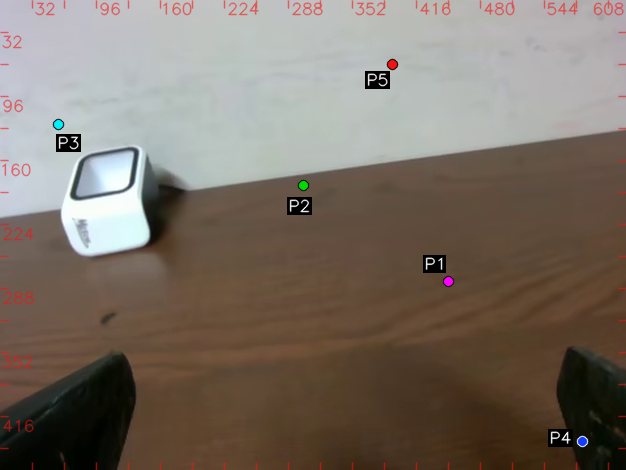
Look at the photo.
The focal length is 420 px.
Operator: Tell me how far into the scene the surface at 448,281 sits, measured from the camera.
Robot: It's about 367 millimetres away.
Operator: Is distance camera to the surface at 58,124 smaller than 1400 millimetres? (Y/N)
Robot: Y.
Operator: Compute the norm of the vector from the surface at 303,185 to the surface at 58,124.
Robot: They're about 330 millimetres apart.
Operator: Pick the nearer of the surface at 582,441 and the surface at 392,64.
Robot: The surface at 582,441 sits closer.
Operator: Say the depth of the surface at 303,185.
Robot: Close to 583 millimetres.
